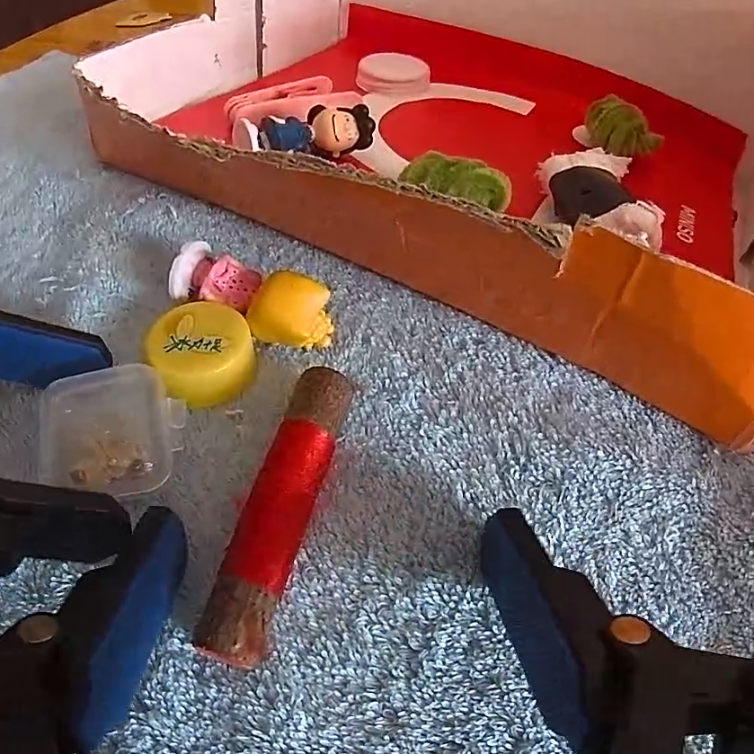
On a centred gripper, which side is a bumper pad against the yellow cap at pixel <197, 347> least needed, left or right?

Right.

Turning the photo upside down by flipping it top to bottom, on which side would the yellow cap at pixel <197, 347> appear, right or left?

Left.

